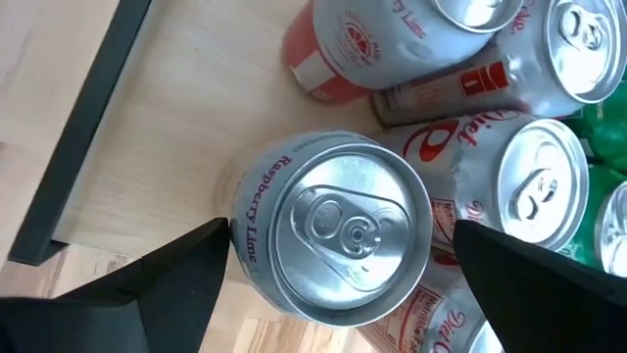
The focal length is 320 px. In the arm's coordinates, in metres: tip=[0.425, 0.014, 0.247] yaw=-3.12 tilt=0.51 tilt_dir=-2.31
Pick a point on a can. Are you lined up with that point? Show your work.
Can: at (337, 230)
Where the gripper would land: (350, 230)
Offset right in the image: about -0.010 m
Offset up in the image: about 0.002 m
Image right, in the arm's axes = (cos(yaw), sin(yaw)) = (cos(-3.12), sin(-3.12)) = (-1.000, -0.022)
Image up, in the arm's axes = (-sin(yaw), cos(yaw)) = (0.022, -1.000)
Move = offset right * image right + offset up * image up = -0.010 * (-1.000, -0.022) + 0.002 * (0.022, -1.000) = (0.010, -0.002) m
Goal = tip + move = (0.425, 0.014) + (0.010, -0.002) = (0.435, 0.012) m
Distance to move = sqrt(0.010^2 + (-0.002)^2) = 0.010 m
Lined up (within 0.02 m)? 0.010 < 0.02, so yes
